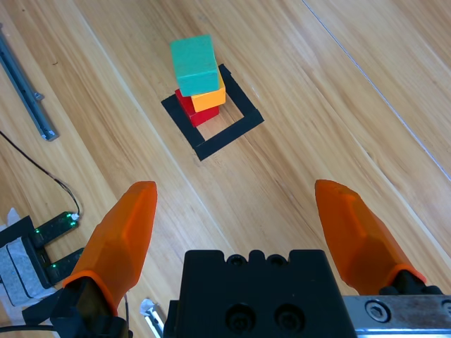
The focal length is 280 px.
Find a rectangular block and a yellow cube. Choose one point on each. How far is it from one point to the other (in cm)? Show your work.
Rectangular block: at (196, 70), depth ≈ 26.0 cm
Yellow cube: at (213, 98), depth ≈ 31.0 cm
Gap in the image plane ≈ 2.0 cm
Depth gap = 31.0 − 26.0 = 5.0 cm
Total distance = √(gap in the image plane² + depth gap²) = √(2.0² + 5.0²) = 5.4 cm
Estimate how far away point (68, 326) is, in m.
0.073
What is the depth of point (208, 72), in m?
0.261
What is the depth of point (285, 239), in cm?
34.9
